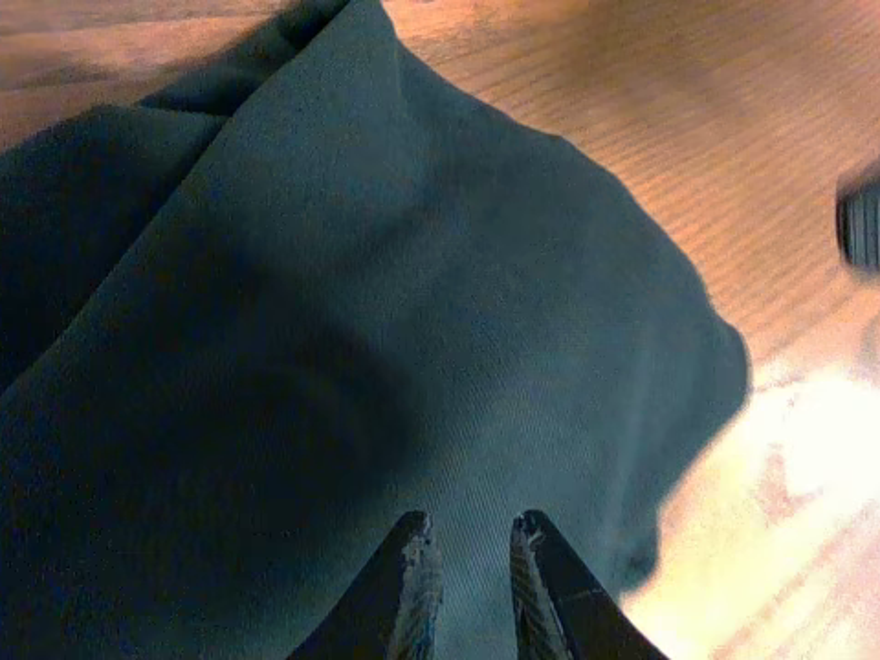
(1) Give the sideways, vertical and forward/back distances from the fingertips to the dark fabric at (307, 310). (Unit: centimetres)
Solution: Left by 4.7 cm, then up by 0.3 cm, then forward by 8.4 cm
